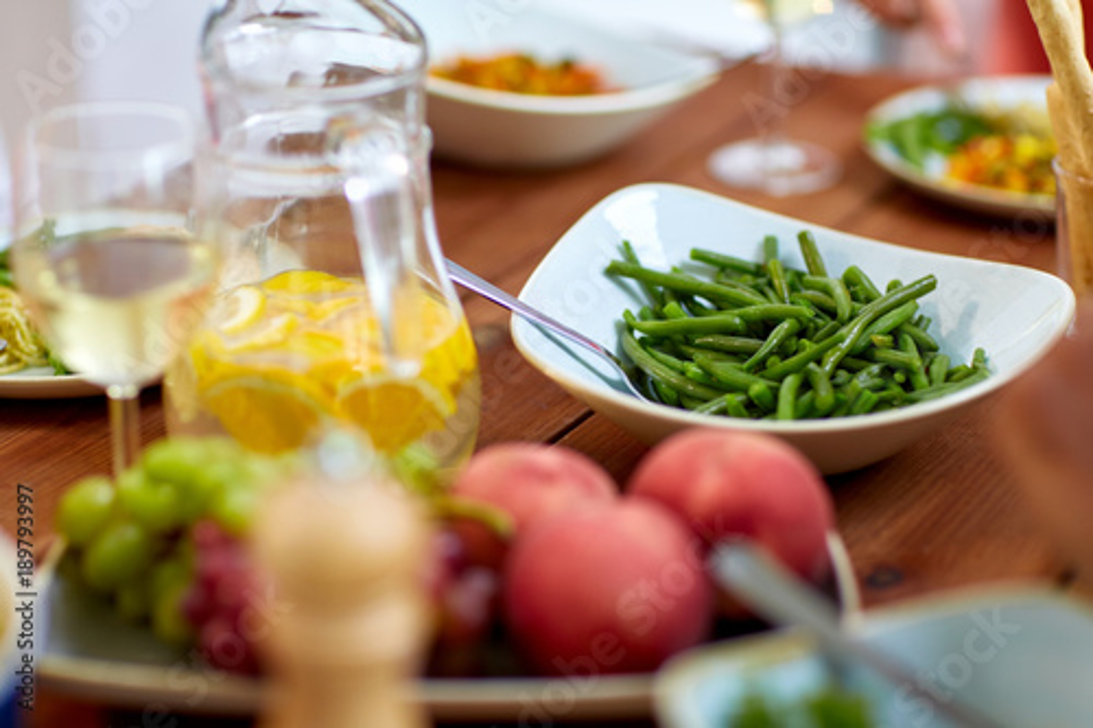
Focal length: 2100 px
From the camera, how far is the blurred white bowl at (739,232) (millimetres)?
It's about 1071mm away.
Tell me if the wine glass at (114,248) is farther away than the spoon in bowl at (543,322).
Nope.
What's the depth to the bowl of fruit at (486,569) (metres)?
The depth is 0.741m.
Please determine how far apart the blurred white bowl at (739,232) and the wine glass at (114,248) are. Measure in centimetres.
The distance is about 39.7cm.
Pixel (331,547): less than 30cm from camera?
Nope.
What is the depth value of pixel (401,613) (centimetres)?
Maybe 62.4cm.
